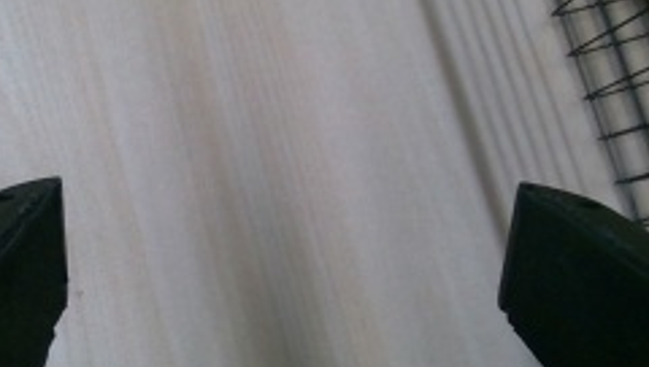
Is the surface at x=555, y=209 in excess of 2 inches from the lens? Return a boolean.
true
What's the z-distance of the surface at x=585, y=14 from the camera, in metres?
around 0.195 metres
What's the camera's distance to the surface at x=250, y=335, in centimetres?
around 16.9 centimetres
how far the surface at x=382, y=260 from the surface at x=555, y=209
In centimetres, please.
around 9.0 centimetres
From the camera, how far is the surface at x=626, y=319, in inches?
around 3.1 inches
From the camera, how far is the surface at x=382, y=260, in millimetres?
around 177 millimetres
